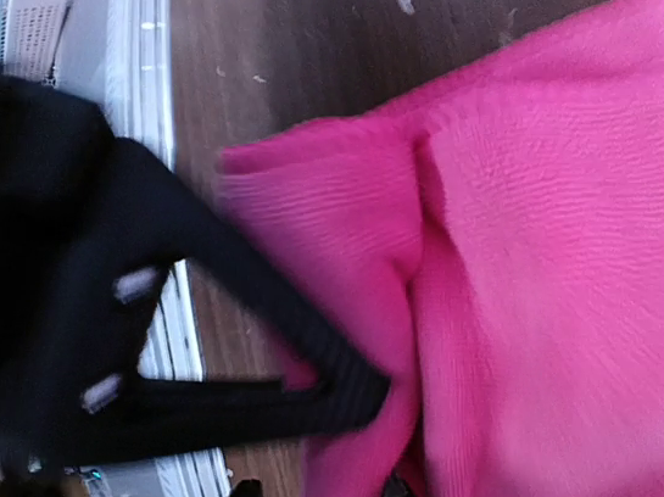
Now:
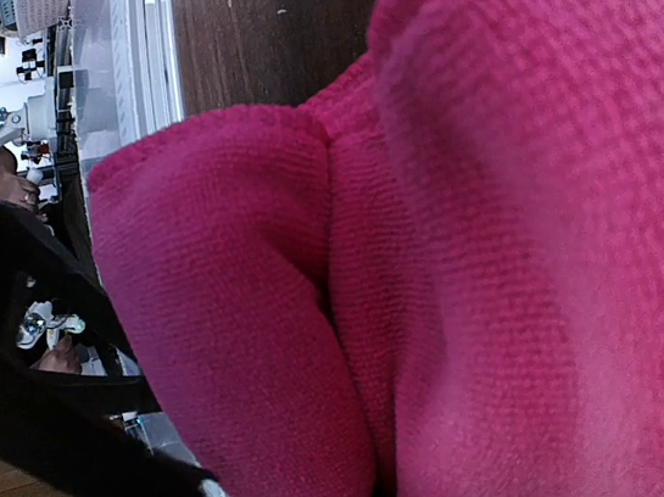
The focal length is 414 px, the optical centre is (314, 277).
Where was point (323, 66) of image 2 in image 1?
[299, 117]
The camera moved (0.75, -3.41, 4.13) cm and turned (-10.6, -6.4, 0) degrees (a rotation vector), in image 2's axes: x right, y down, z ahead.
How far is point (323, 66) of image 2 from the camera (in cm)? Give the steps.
In image 1: (299, 117)
Lens distortion: too large to triangulate
Depth by eye ≈ 8.8 cm
